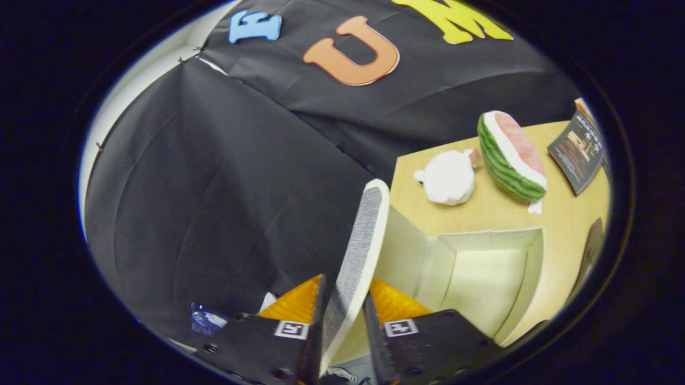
What's the difference between how far the surface at (357, 118) is and how far the surface at (424, 104) is from the camera, in cm? Tell me briefly.

About 17.6 centimetres further away.

